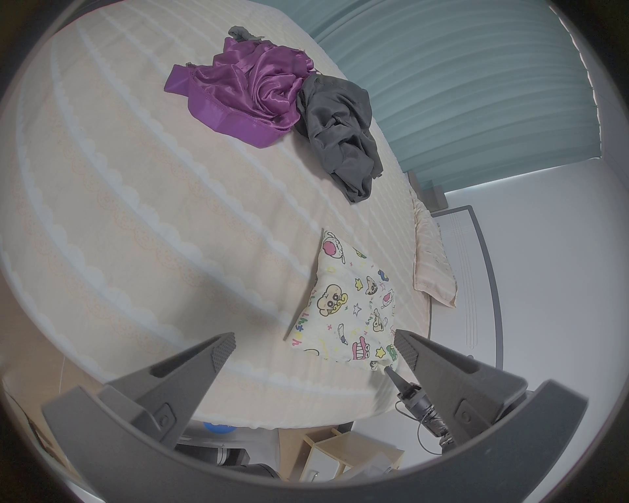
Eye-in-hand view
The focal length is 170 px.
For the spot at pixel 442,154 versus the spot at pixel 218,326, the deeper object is the spot at pixel 442,154.
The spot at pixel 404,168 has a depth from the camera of 56.5 in.
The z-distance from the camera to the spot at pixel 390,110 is 40.5 in.
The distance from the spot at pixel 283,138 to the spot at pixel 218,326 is 12.3 in.
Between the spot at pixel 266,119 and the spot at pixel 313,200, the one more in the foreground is the spot at pixel 266,119.
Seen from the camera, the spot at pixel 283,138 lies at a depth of 10.7 in.
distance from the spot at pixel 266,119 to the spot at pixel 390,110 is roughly 54.9 in
